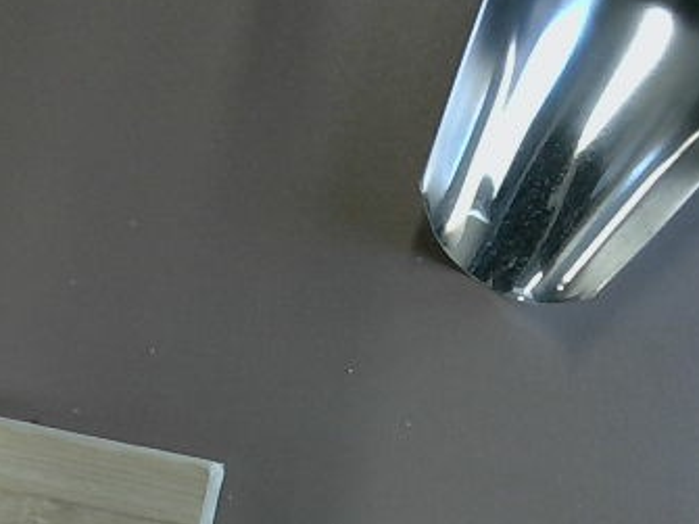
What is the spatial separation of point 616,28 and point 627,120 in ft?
0.10

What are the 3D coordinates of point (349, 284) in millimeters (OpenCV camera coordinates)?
(0, 8, 328)

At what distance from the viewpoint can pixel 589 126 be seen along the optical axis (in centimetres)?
30.6

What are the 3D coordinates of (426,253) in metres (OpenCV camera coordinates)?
(0.026, -0.003, 0.327)

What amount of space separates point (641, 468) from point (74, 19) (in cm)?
24.7

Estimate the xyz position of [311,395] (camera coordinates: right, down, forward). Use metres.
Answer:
(-0.013, 0.045, 0.324)

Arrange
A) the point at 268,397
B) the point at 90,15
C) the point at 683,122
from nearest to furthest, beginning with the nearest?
1. the point at 683,122
2. the point at 268,397
3. the point at 90,15

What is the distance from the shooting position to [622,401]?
1.032 feet

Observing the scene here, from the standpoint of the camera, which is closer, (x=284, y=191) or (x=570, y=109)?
(x=570, y=109)

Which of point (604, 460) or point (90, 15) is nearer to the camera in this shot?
point (604, 460)

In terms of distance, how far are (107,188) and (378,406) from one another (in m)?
0.12

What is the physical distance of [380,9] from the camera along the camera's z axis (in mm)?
341

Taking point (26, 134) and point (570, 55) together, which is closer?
point (570, 55)

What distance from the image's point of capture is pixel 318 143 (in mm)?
336

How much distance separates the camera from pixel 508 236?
12.30 inches

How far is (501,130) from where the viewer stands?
0.31 metres

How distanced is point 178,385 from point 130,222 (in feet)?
0.19

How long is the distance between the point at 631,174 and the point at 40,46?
205mm

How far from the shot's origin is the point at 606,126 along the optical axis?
305mm

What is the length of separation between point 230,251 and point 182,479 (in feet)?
0.25

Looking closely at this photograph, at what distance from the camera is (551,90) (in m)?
0.31

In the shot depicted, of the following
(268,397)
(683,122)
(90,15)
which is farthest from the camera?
(90,15)

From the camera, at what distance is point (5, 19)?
1.152 feet
